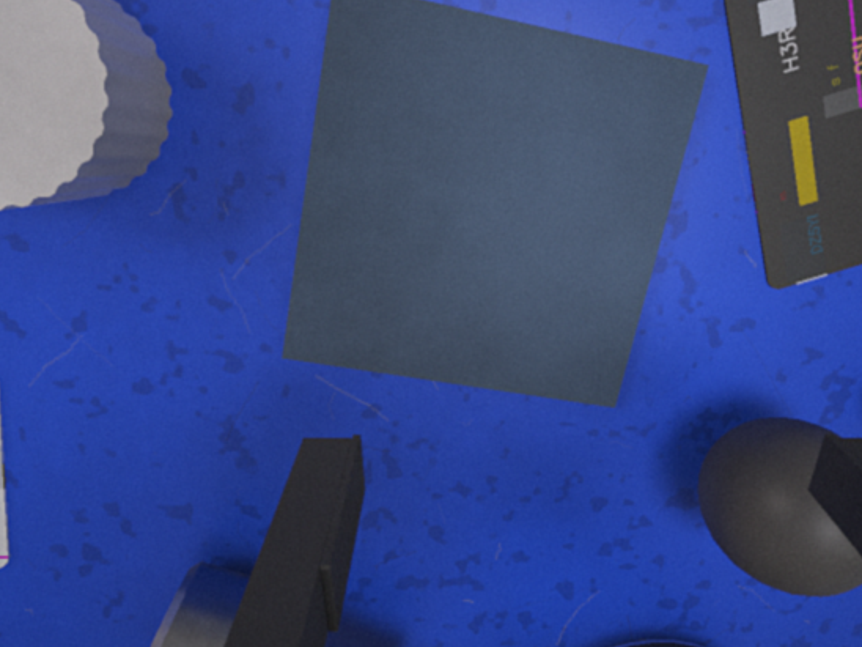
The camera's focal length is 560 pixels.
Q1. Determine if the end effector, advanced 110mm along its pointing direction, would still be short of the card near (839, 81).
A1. no

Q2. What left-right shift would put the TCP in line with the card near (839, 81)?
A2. It's 68mm to the right.

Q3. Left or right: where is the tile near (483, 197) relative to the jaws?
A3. Easy: left.

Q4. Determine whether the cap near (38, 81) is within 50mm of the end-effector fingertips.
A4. no

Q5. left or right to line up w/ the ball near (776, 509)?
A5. Confirmed: right.

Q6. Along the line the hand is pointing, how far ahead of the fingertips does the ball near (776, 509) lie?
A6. That'd be 17mm.

